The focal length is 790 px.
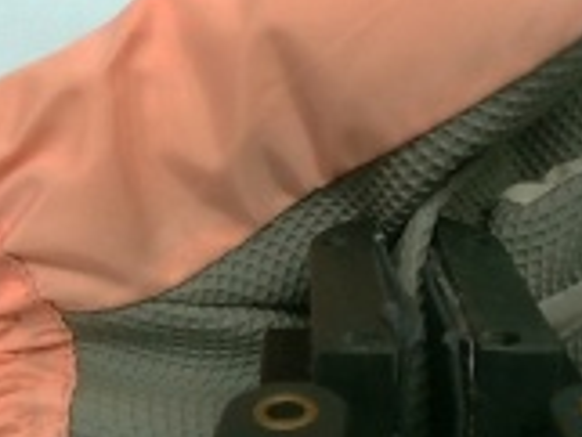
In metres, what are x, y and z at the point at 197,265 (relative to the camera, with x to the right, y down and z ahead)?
(-0.015, 0.007, 0.125)

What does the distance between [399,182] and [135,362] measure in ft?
0.189

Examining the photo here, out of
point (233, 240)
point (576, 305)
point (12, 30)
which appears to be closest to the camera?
point (576, 305)

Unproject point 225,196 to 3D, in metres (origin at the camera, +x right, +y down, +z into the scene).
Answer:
(-0.010, -0.003, 0.119)

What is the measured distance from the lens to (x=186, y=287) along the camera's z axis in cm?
12.6

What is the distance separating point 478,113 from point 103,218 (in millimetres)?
64

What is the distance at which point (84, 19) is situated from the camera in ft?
0.585

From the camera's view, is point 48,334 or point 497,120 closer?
point 497,120

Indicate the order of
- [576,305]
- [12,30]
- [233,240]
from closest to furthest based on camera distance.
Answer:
[576,305], [233,240], [12,30]

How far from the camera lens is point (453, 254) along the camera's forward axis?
0.306 feet

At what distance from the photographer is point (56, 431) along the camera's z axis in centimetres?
12.9

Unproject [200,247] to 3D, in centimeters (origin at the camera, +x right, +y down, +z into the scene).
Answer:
(-1.4, 0.5, 12.4)

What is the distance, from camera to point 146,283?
12.9 cm

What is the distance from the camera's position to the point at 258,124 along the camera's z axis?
11.1 cm

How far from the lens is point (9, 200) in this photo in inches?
5.44

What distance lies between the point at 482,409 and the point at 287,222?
0.050 metres

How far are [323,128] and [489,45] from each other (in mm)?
25

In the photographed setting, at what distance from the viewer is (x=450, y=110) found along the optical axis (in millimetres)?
98

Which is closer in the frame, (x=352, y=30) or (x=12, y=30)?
(x=352, y=30)

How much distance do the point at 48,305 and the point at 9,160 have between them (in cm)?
2.6

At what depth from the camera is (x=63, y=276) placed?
0.135m
